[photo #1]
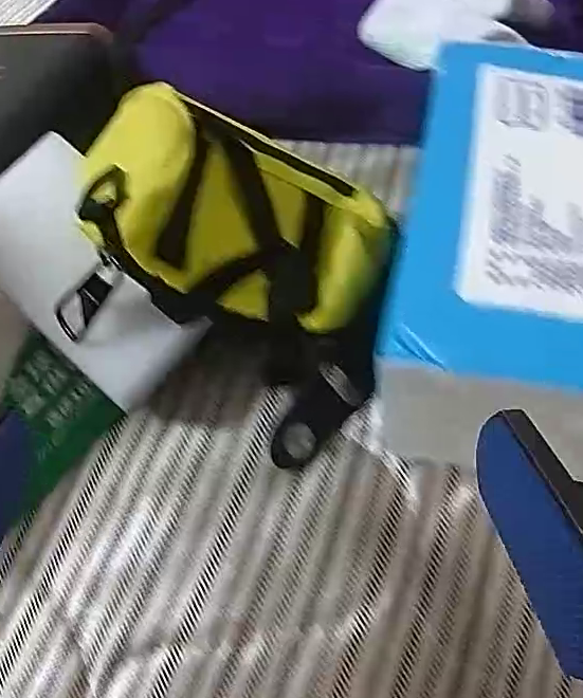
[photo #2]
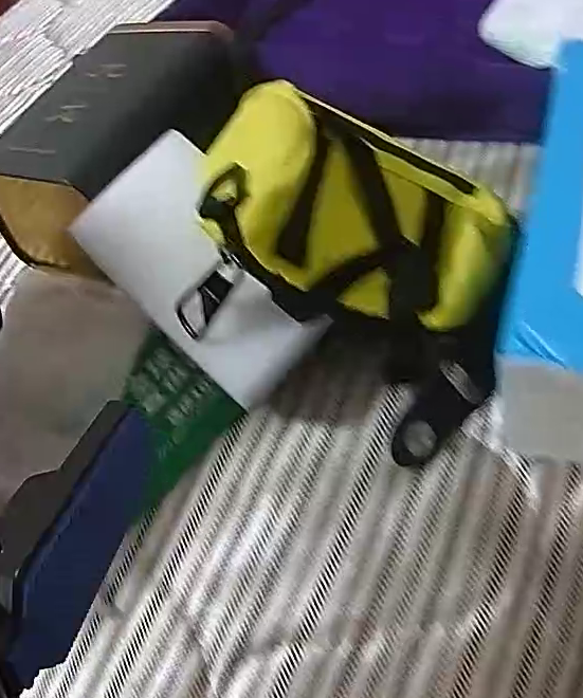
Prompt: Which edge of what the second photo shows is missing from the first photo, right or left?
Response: left

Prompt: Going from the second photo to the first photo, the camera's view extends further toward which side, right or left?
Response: right

